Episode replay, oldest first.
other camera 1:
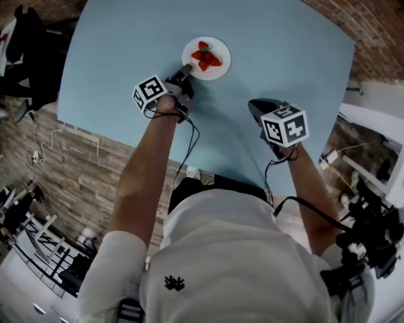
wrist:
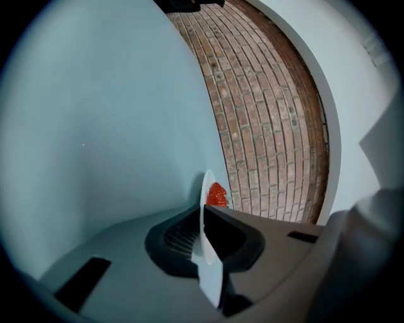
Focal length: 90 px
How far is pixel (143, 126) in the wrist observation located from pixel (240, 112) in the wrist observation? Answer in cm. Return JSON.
{"result_cm": 52}

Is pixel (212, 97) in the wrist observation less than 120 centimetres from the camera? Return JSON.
{"result": true}

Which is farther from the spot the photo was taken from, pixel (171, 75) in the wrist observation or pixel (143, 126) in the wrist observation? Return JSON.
{"result": "pixel (171, 75) in the wrist observation"}

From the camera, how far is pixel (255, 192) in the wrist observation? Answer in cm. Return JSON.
{"result_cm": 52}

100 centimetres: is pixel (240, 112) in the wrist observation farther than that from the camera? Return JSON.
{"result": false}

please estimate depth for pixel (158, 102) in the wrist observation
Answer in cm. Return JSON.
{"result_cm": 9}

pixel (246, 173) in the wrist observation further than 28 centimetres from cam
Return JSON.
{"result": true}

